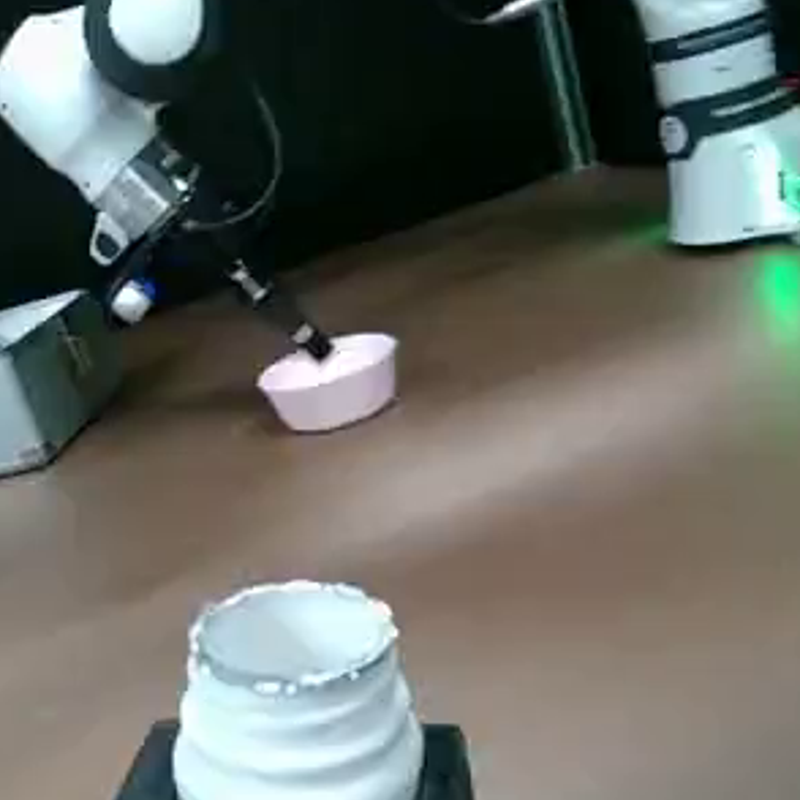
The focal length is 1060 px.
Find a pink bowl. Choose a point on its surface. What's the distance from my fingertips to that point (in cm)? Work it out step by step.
Where the fingertips would meet: pixel (310, 776), depth ≈ 15.6 cm
Pink bowl: pixel (327, 393), depth ≈ 86.9 cm
Forward = object depth − fingertip depth = 86.9 − 15.6 = 71.3 cm
Right of the fingertips ≈ -2.4 cm
Down from the fingertips ≈ -8.4 cm
Straight-line distance = √(forward² + right² + down²) = √(71.3² + (-2.4)² + (-8.4)²) = 71.8 cm
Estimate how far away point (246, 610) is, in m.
0.137
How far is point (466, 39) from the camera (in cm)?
162.1
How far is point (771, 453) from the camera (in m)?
0.620
